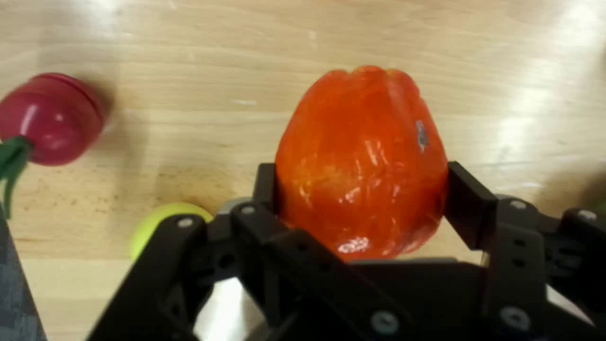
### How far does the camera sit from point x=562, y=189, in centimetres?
25.3 cm

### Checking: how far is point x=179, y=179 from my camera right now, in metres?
0.260 m

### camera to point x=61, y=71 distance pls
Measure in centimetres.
23.2 cm

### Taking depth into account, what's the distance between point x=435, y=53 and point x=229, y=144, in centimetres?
15.2 cm

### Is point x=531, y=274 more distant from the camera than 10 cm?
no

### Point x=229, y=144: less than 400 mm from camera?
yes

